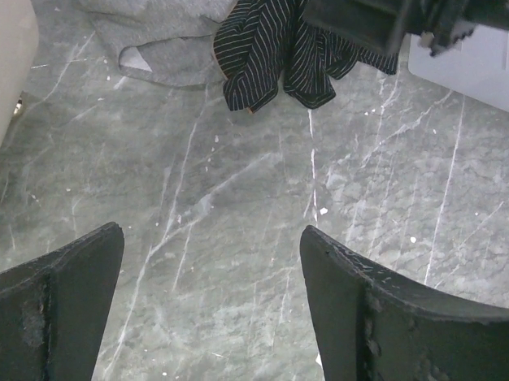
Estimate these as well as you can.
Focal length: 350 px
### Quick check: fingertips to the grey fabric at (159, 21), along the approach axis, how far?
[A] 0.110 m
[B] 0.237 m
B

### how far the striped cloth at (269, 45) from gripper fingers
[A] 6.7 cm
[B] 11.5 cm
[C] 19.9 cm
C

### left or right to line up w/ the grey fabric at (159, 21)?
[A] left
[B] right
A

